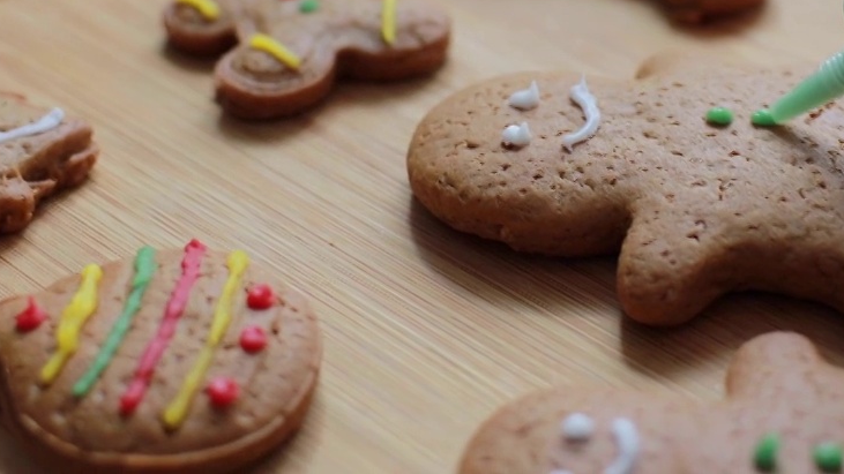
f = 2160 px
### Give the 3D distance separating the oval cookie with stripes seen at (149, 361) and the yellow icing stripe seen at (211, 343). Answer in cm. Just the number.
0.8

